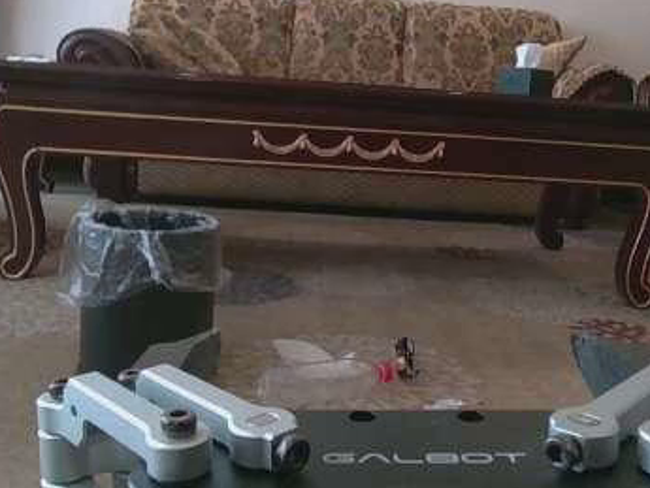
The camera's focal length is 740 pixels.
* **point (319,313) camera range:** 1.65 metres
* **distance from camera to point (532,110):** 1.71 metres
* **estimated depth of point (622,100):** 2.79 metres
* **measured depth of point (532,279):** 2.07 metres
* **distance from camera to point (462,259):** 2.27 metres
